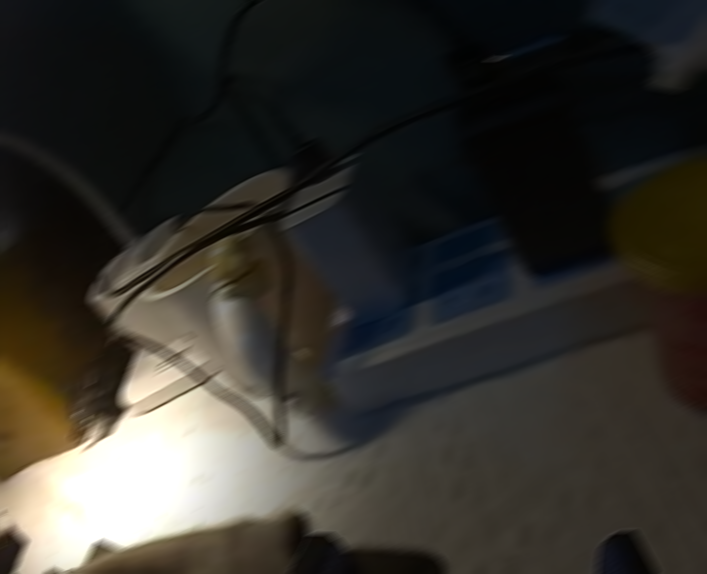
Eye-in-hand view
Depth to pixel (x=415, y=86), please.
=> Roughly 20.5 centimeters
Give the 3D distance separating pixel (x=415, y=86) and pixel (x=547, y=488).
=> Roughly 14.8 centimeters
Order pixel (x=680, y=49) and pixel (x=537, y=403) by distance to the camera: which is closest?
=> Pixel (x=680, y=49)
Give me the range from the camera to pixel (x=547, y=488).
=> Roughly 17.8 centimeters
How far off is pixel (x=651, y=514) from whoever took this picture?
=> Roughly 15.0 centimeters
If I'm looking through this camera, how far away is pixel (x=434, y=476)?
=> Roughly 20.9 centimeters
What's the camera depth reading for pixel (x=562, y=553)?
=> Roughly 15.9 centimeters
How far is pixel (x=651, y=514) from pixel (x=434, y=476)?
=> Roughly 8.3 centimeters
